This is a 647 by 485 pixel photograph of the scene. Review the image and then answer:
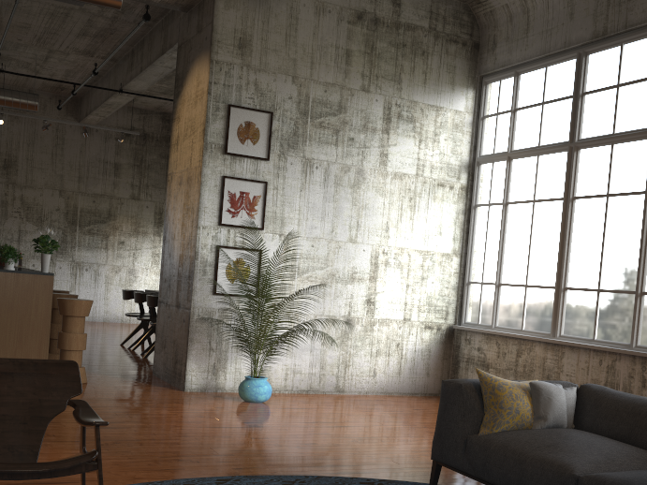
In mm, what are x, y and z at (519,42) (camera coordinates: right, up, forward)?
(2464, 2503, 10630)

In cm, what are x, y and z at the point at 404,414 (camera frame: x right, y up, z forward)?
(91, -193, 920)

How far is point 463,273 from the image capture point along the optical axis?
11237mm

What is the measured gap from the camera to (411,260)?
10920 mm

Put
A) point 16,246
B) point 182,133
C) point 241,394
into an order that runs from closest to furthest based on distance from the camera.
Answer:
point 241,394 → point 182,133 → point 16,246

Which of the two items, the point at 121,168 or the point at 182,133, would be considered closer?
the point at 182,133

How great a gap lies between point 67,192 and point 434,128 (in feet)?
37.9

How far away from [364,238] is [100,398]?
12.7ft

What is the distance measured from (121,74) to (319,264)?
7.47 metres

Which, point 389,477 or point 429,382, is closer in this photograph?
point 389,477

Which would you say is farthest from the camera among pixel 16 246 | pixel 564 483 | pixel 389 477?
pixel 16 246

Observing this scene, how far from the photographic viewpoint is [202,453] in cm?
635

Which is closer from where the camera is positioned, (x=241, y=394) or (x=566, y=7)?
(x=241, y=394)

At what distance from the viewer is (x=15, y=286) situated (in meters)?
8.61

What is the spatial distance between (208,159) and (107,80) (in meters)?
8.27

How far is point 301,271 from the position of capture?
33.6ft

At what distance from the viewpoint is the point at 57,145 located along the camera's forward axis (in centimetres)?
1981

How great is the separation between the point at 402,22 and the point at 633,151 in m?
3.60

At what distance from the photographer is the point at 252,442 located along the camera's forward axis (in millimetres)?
6939

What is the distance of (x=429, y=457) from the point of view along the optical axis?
22.6ft

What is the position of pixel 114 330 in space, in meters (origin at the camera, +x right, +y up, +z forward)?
(-4.52, -1.90, 18.00)

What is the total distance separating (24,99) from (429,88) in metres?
8.66

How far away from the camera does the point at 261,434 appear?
24.0ft
